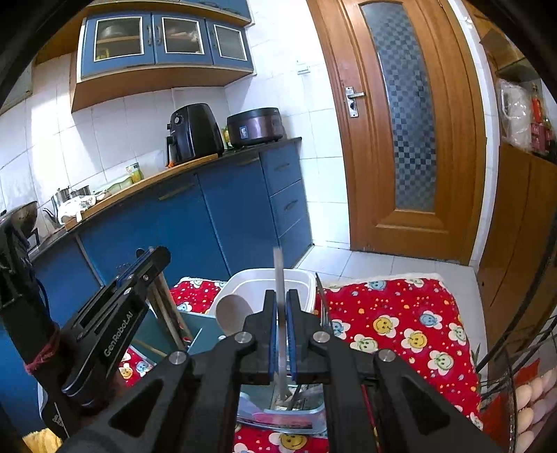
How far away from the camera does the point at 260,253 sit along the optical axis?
3.517 feet

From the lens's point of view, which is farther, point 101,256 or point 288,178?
point 288,178

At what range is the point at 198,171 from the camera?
69.9 centimetres

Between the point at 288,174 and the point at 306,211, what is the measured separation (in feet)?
1.14

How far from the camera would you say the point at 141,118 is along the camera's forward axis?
2.759 ft

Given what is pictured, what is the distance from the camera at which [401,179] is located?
1.02 meters

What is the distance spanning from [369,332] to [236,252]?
29.05 inches

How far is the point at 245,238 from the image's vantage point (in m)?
0.97

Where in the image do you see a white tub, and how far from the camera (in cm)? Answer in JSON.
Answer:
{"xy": [303, 279], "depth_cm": 30.2}

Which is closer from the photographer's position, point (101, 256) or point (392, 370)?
point (392, 370)

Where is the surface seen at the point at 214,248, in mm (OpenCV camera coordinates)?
(-257, 24, 818)

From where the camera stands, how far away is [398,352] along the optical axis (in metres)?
0.23

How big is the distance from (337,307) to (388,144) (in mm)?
1028

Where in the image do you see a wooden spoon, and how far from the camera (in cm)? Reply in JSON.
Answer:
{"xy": [232, 314], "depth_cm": 14.8}

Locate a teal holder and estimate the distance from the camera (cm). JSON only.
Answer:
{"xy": [205, 328], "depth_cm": 18.9}

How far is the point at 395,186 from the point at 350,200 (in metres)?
0.30

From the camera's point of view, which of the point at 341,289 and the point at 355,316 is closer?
the point at 355,316

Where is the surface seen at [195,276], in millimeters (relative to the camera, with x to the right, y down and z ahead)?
(-313, 130, 752)

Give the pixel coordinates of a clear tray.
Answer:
(279, 415)

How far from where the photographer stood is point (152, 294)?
17.7 cm

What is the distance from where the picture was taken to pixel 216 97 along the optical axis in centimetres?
123.3
